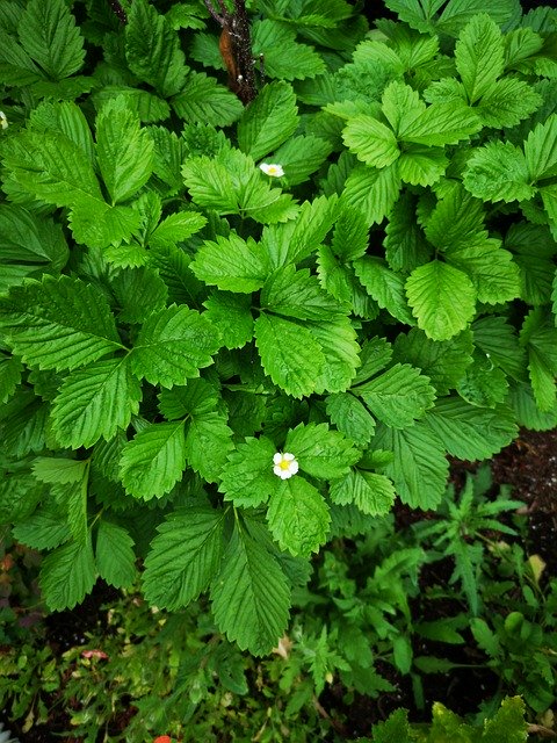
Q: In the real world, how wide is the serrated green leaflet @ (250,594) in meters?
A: 0.037 m or so.
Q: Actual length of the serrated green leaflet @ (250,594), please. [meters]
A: That's around 0.062 m.
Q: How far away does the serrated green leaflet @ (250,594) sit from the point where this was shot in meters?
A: 0.327 m, roughly.
